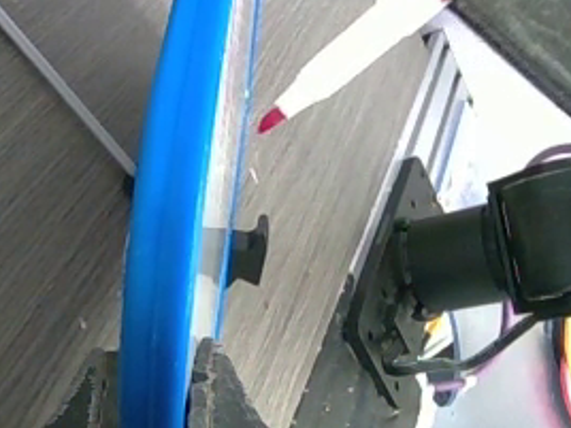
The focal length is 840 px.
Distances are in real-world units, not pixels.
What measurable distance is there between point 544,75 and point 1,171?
6.75 inches

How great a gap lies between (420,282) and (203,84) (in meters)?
0.458

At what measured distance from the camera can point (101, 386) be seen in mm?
117

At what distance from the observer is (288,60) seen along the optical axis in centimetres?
49.7

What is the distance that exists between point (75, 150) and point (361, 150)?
0.287m

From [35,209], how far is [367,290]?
255 mm

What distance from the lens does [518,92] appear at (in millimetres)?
812

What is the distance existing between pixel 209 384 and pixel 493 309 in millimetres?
640

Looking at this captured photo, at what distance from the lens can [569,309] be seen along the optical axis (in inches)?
19.36

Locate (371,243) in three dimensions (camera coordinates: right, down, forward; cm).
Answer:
(5.2, 1.9, 53.7)

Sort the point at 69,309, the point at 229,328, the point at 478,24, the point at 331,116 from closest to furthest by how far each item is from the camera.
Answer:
1. the point at 478,24
2. the point at 69,309
3. the point at 229,328
4. the point at 331,116

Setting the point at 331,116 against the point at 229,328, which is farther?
the point at 331,116

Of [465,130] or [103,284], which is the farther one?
[465,130]

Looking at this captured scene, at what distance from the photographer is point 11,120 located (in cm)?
28.4

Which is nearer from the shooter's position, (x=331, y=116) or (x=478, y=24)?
(x=478, y=24)

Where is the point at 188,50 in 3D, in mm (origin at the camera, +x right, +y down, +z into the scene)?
(-11, -18, 94)

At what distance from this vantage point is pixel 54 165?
0.979ft

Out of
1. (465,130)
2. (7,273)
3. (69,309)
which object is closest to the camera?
(7,273)

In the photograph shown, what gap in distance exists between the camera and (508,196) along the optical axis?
0.502 meters

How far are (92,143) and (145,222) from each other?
240mm

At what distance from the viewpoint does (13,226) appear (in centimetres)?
27.3

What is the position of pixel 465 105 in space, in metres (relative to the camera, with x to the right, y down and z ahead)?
(0.162, -0.098, 0.802)

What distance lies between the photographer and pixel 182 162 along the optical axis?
90 millimetres
